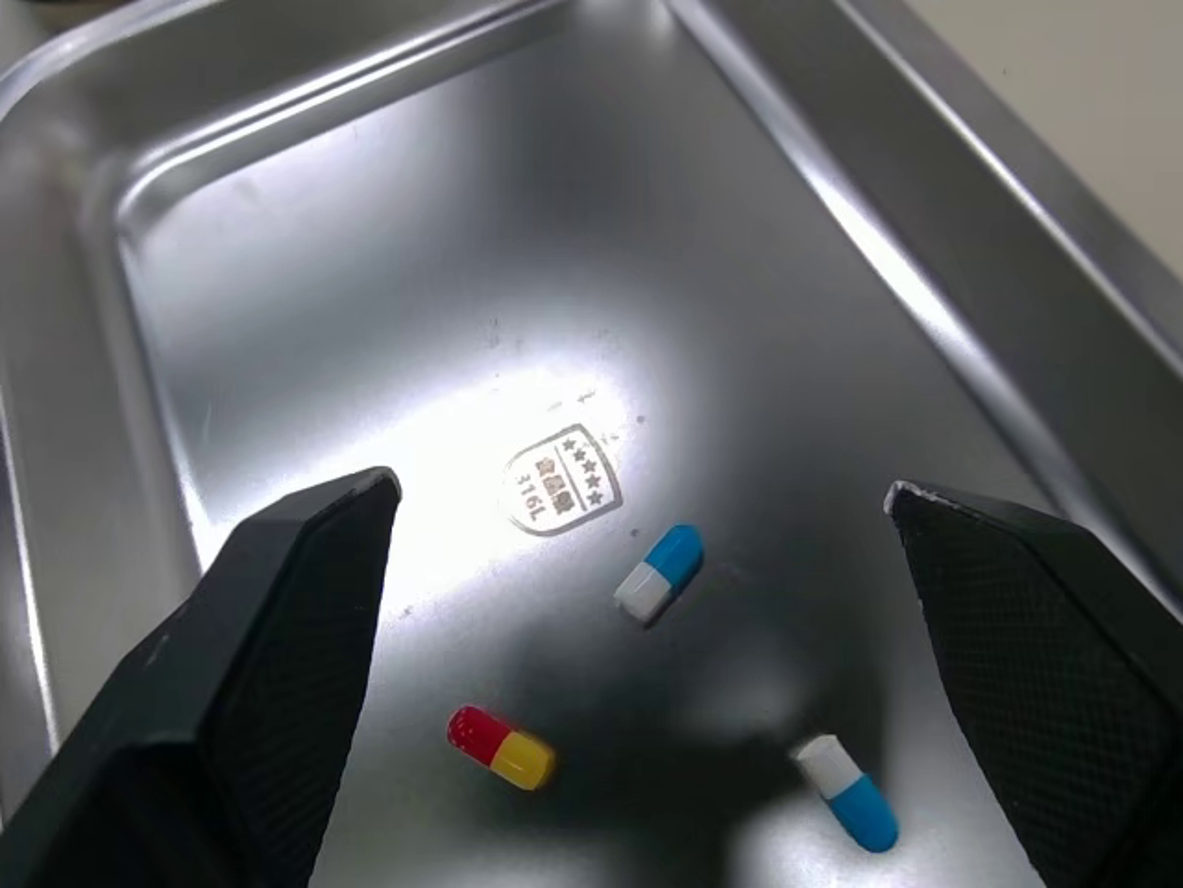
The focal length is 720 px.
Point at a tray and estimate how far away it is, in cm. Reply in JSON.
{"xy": [280, 259], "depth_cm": 17.5}
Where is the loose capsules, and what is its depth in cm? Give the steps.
Pixel: (660, 572)
Edges: (631, 612), (698, 531)
Size in the image = sqrt((698 - 631)^2 + (612 - 531)^2) = 105 px
Real size: about 2.0 cm
Distance from the camera = focal length * real size / size in the image = 720 * 2.0 / 105 = 13.7 cm
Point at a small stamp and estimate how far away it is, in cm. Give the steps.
Pixel: (564, 478)
Edges: (505, 509), (608, 457)
Size in the image = sqrt((608 - 505)^2 + (509 - 457)^2) = 115 px
Real size: about 2.3 cm
Distance from the camera = focal length * real size / size in the image = 720 * 2.3 / 115 = 14.4 cm
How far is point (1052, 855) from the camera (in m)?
0.07
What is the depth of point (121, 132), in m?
0.18
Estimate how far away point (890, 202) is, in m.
0.15
